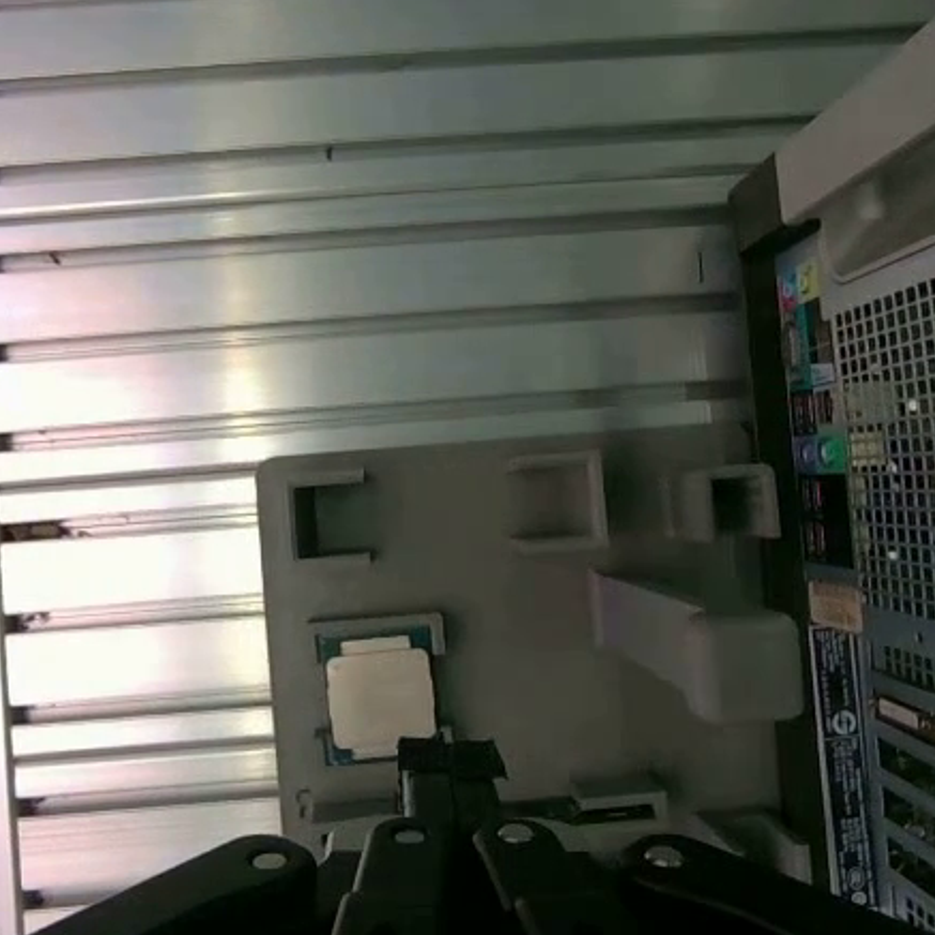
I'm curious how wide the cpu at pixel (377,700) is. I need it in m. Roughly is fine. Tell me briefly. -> Side to side, the width of the cpu at pixel (377,700) is about 0.04 m.
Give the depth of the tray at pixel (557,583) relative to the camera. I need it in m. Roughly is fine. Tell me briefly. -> The camera sees the tray at pixel (557,583) at a depth of 0.37 m.
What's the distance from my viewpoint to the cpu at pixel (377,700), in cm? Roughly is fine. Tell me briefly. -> The cpu at pixel (377,700) has a depth from the camera of 35 cm.
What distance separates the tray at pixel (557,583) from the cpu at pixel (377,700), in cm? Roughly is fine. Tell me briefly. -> From the tray at pixel (557,583) to the cpu at pixel (377,700) it is 9 cm.
